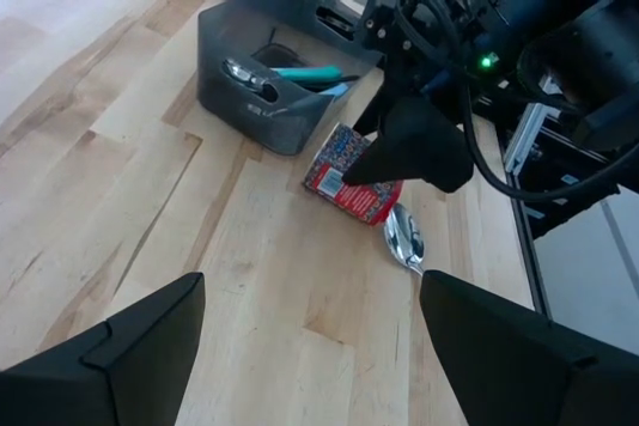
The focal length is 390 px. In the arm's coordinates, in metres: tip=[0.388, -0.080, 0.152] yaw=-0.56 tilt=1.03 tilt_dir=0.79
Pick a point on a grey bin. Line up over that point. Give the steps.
Grey bin: at (265, 34)
Spot straight below the gripper: (204, 403)
Offset right in the picture ≈ 0.024 m
Offset up in the picture ≈ 0.416 m
Picture right, in the arm's axes = (cos(yaw), sin(yaw)) = (cos(-0.56), sin(-0.56)) = (0.847, -0.531)
Picture up, in the arm's axes = (-sin(yaw), cos(yaw)) = (0.531, 0.847)
Move = offset right × picture right + offset up × picture up = 0.024 × (0.847, -0.531) + 0.416 × (0.531, 0.847) = (0.241, 0.340) m
New position = tip + move = (0.388, -0.080) + (0.241, 0.340) = (0.629, 0.260) m
Distance to move = √(0.241² + 0.340²) = 0.417 m
Lined up to begin with (within 0.02 m)? 0.417 ≥ 0.02, so no
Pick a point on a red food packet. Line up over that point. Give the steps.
Red food packet: at (365, 201)
Spot straight below the gripper: (204, 403)
Offset right in the picture ≈ 0.124 m
Offset up in the picture ≈ 0.175 m
Picture right, in the arm's axes = (cos(yaw), sin(yaw)) = (cos(-0.56), sin(-0.56)) = (0.847, -0.531)
Picture up, in the arm's axes = (-sin(yaw), cos(yaw)) = (0.531, 0.847)
Move = offset right × picture right + offset up × picture up = 0.124 × (0.847, -0.531) + 0.175 × (0.531, 0.847) = (0.198, 0.082) m
New position = tip + move = (0.388, -0.080) + (0.198, 0.082) = (0.586, 0.002) m
Distance to move = √(0.198² + 0.082²) = 0.214 m
Lined up to begin with (within 0.02 m)? 0.214 ≥ 0.02, so no
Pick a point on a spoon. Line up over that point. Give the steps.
Spoon: at (400, 227)
Spot straight below the gripper: (204, 403)
Offset right in the picture ≈ 0.164 m
Offset up in the picture ≈ 0.161 m
Picture right, in the arm's axes = (cos(yaw), sin(yaw)) = (cos(-0.56), sin(-0.56)) = (0.847, -0.531)
Picture up, in the arm's axes = (-sin(yaw), cos(yaw)) = (0.531, 0.847)
Move = offset right × picture right + offset up × picture up = 0.164 × (0.847, -0.531) + 0.161 × (0.531, 0.847) = (0.224, 0.049) m
New position = tip + move = (0.388, -0.080) + (0.224, 0.049) = (0.612, -0.031) m
Distance to move = √(0.224² + 0.049²) = 0.229 m
Lined up to begin with (within 0.02 m)? 0.229 ≥ 0.02, so no
